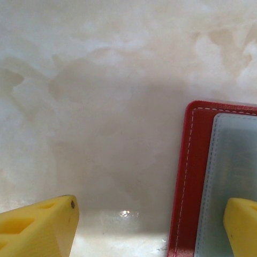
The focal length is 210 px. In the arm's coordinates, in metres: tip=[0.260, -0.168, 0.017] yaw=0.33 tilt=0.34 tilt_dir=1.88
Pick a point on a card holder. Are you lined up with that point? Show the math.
Card holder: at (189, 177)
Going straight down, the gripper lands at: (152, 199)
Offset right in the picture ≈ 0.017 m
Offset up in the picture ≈ 0.012 m
Picture right, in the arm's axes = (cos(yaw), sin(yaw)) = (cos(0.33), sin(0.33)) = (0.946, 0.324)
Picture up, in the arm's axes = (-sin(yaw), cos(yaw)) = (-0.324, 0.946)
Move = offset right × picture right + offset up × picture up = 0.017 × (0.946, 0.324) + 0.012 × (-0.324, 0.946) = (0.012, 0.017) m
Target = tip + move = (0.260, -0.168) + (0.012, 0.017) = (0.272, -0.151) m
Length of the move = √(0.012² + 0.017²) = 0.021 m
Lined up (within 0.02 m)? 0.021 ≥ 0.02, so no
